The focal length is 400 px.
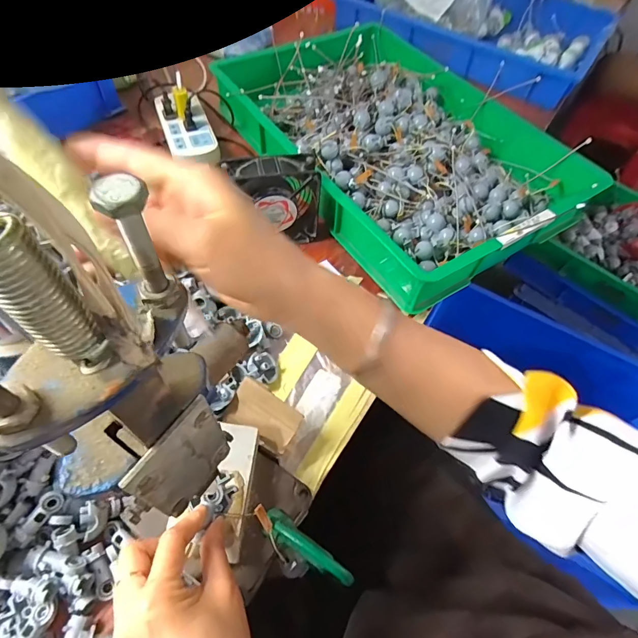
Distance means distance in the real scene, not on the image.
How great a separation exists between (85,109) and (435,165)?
24.57 inches

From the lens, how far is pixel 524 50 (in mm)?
980

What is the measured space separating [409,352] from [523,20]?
3.999 ft

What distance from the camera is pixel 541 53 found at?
0.927 metres

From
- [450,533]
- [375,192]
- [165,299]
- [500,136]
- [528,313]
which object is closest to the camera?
[165,299]

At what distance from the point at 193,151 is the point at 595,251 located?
1.070 metres

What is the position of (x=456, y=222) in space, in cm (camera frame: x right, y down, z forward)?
(19.0, -13.3, 55.5)

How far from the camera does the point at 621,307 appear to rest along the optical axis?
102.6 cm

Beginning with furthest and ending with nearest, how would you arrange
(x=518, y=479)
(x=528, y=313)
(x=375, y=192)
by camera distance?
(x=528, y=313) → (x=375, y=192) → (x=518, y=479)

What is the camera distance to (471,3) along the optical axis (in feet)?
3.317

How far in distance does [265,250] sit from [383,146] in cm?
51.3

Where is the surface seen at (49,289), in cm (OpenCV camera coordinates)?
(-6.7, -0.7, 10.0)

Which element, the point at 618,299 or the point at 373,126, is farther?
the point at 618,299

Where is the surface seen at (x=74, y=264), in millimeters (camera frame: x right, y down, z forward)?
(-58, -13, 95)

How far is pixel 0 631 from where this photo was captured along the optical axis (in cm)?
31.3

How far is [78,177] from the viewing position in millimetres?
224

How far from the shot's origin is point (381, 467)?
0.531m

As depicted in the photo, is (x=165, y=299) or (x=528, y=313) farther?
(x=528, y=313)

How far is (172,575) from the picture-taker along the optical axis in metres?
0.253

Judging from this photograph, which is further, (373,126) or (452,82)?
(452,82)

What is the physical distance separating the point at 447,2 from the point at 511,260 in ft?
2.212

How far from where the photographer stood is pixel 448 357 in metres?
0.270

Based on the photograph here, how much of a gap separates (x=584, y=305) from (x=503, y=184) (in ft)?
2.139
